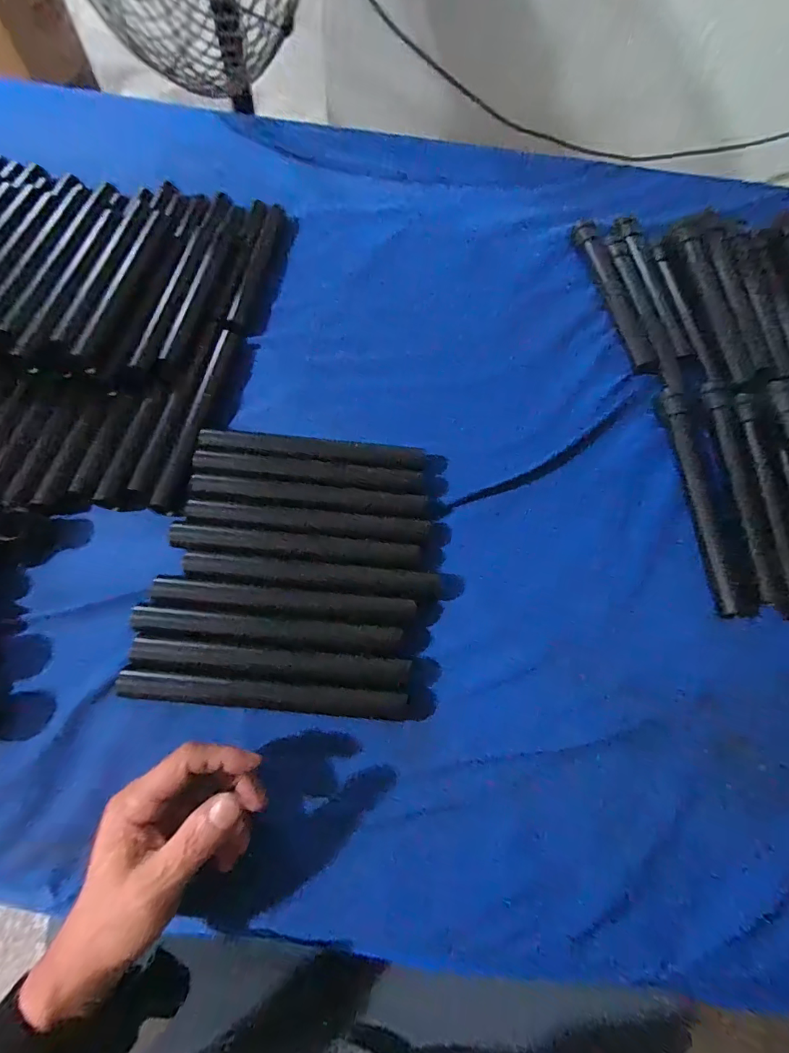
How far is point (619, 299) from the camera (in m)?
0.552
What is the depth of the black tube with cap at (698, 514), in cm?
45.0
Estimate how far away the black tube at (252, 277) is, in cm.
56.8
